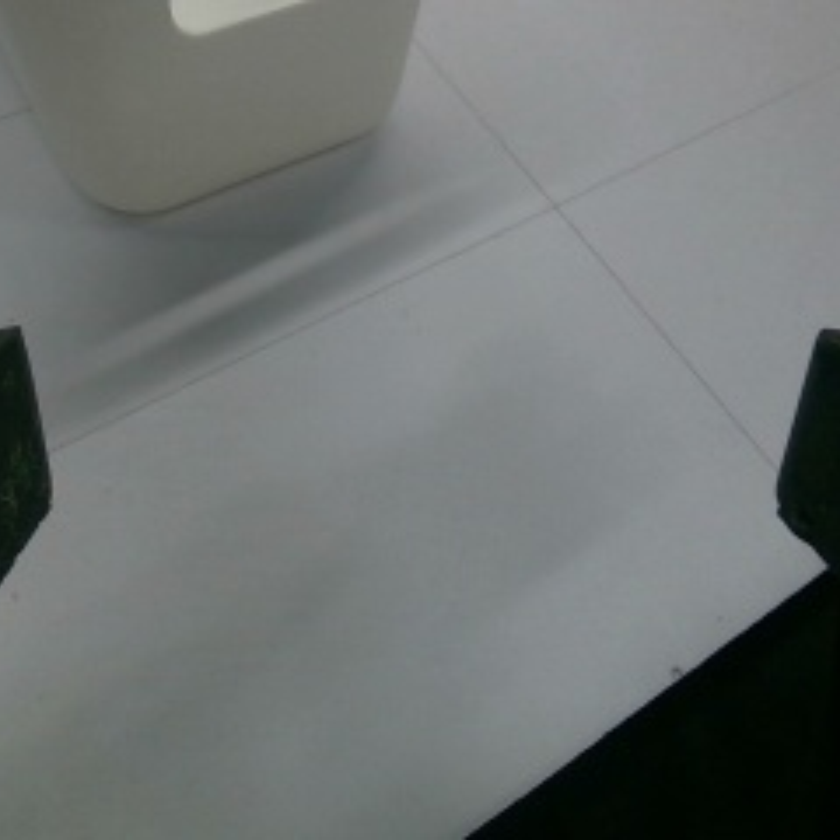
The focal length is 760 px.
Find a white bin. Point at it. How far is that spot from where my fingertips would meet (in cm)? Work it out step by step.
Where the fingertips would meet: at (397, 387), depth ≈ 10.8 cm
White bin: at (190, 92), depth ≈ 15.5 cm
Ahead = object depth - fingertip depth = 15.5 - 10.8 = 4.7 cm
Right of the fingertips ≈ -4.0 cm
Down from the fingertips ≈ -6.3 cm
Distance = √(ahead² + right² + down²) = √(4.7² + (-4.0)² + (-6.3)²) = 8.8 cm
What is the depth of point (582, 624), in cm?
15.6
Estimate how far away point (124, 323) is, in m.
0.176
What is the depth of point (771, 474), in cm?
17.4
